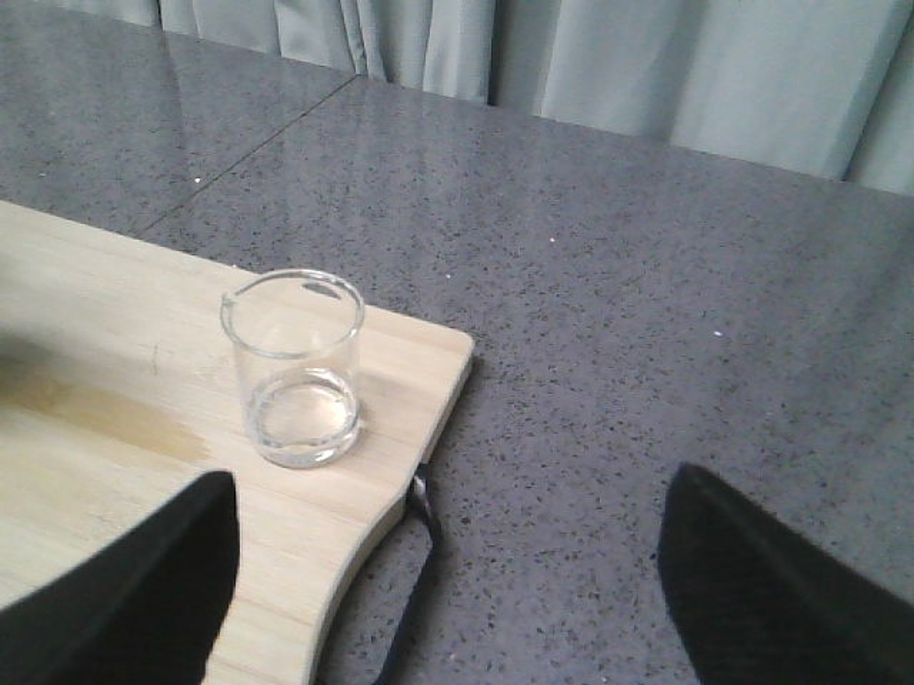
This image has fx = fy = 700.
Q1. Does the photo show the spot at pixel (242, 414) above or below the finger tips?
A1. above

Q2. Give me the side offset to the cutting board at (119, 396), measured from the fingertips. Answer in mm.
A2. left by 137

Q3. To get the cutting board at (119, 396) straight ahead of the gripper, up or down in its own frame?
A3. down

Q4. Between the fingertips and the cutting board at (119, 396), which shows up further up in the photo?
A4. the cutting board at (119, 396)

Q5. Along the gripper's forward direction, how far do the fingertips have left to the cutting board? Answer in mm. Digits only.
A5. 161

